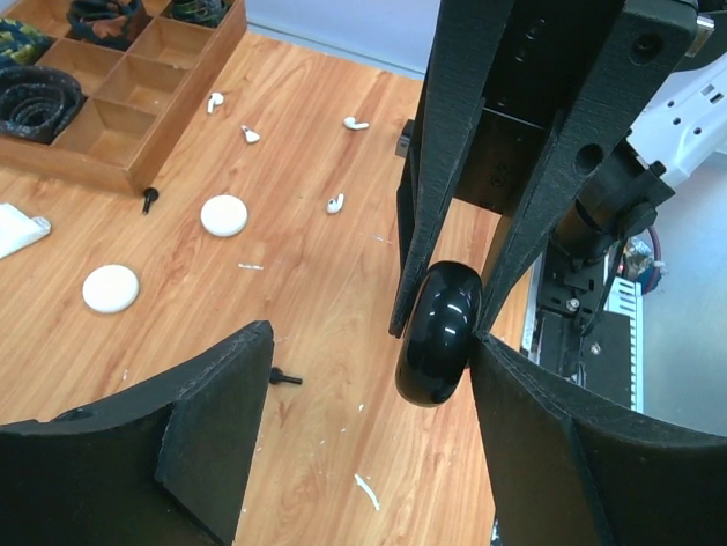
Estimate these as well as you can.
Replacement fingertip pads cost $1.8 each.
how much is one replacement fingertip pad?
One replacement fingertip pad costs $1.8.

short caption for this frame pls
Gripper holding a shiny rounded object

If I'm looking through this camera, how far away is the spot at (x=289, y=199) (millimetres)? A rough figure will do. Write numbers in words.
five hundred thirty-one millimetres

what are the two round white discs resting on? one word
Table

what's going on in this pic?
A black gripper is holding a glossy, rounded object above a wood-grain table scattered with small items, with a compartmented organizer in the corner.

